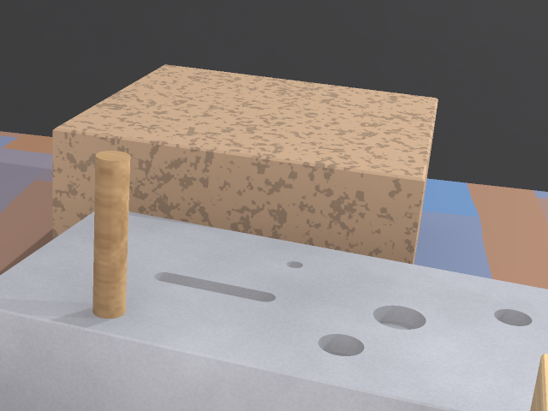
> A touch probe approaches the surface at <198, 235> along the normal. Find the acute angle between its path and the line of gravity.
0°
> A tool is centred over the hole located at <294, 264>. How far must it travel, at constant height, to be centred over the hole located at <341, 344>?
5.0 centimeters
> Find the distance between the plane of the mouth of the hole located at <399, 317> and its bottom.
0.5 centimeters
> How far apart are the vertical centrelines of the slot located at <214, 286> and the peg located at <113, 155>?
3.3 centimeters
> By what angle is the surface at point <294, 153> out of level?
0°
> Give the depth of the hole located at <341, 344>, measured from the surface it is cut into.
0.5 centimeters
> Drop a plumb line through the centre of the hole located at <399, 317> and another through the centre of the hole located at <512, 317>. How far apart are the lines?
3.3 centimeters
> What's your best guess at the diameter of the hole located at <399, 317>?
1.4 centimeters
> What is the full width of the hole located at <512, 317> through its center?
1.0 centimeters
